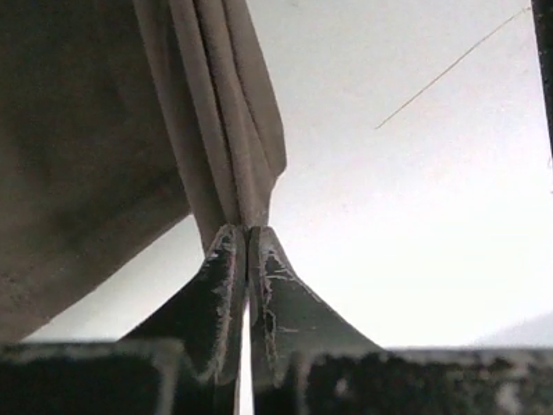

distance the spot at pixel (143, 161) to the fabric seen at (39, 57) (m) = 0.048
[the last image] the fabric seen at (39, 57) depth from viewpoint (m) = 0.189
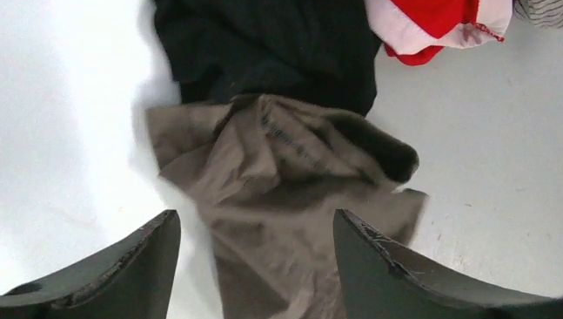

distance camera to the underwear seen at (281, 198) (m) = 0.243
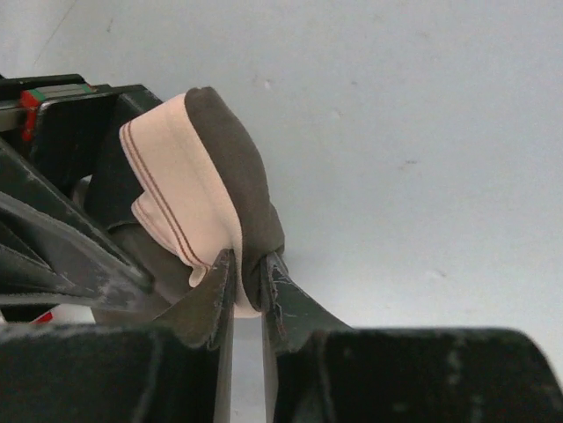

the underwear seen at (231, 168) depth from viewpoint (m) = 0.134
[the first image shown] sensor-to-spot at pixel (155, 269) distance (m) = 0.229
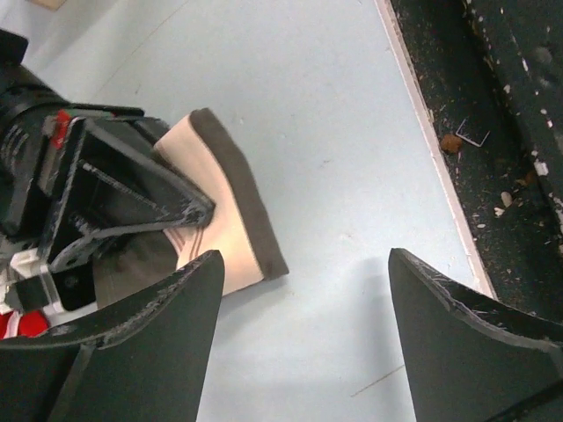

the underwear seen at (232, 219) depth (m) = 0.188
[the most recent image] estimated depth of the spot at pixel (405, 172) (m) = 0.164
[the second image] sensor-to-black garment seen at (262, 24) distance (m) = 0.215
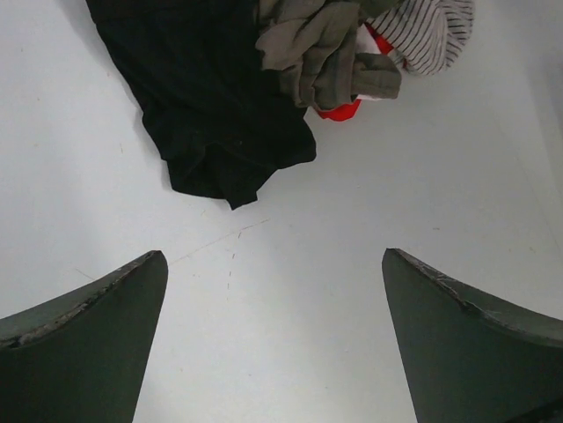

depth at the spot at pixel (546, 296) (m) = 0.389
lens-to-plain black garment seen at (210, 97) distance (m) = 0.309
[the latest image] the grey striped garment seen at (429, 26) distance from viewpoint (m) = 0.319
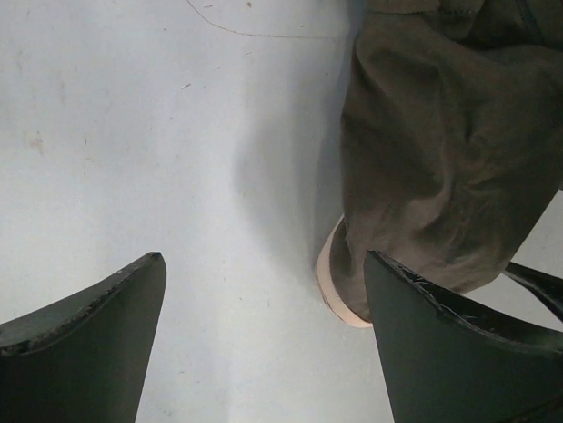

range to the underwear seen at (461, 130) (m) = 0.206
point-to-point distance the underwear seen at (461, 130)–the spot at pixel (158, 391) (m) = 0.253
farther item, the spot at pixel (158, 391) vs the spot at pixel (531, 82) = spot at pixel (158, 391)
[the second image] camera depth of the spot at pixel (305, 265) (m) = 0.260
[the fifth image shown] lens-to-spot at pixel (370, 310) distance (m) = 0.353
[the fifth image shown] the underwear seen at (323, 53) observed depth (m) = 0.281
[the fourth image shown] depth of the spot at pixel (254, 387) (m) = 0.217
